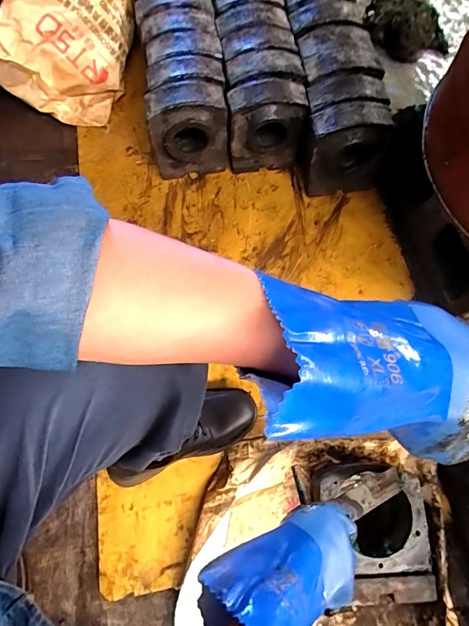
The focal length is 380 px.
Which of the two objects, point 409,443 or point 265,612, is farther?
point 265,612

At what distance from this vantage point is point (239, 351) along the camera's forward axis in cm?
21.9

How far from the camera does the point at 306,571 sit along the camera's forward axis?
0.37 m

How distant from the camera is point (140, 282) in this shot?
21.2 cm

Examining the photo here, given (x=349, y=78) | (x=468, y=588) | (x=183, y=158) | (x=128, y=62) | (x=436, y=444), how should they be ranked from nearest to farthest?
(x=436, y=444)
(x=468, y=588)
(x=349, y=78)
(x=183, y=158)
(x=128, y=62)

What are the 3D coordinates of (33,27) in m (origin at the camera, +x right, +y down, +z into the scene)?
(-0.488, -0.694, 0.932)

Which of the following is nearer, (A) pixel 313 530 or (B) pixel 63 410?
(B) pixel 63 410

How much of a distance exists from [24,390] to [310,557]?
0.31 meters

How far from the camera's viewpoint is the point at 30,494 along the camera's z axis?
0.962 feet

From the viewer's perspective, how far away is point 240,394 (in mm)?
687

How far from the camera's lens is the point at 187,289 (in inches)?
8.43

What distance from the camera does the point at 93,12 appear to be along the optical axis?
0.89 metres

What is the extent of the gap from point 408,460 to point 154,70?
896 millimetres

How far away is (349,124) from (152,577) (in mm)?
833

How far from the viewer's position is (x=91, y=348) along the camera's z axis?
0.718ft

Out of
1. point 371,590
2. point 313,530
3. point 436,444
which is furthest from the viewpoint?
point 371,590

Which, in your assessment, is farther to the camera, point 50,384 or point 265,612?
point 265,612

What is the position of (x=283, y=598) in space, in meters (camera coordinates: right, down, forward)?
(0.043, 0.251, 0.337)

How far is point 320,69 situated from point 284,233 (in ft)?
1.03

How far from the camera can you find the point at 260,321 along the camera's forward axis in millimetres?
213

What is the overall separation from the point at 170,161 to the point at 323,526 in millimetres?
765

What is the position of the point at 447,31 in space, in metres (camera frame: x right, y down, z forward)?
(0.544, -0.717, 0.978)

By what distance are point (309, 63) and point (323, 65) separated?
2.8cm
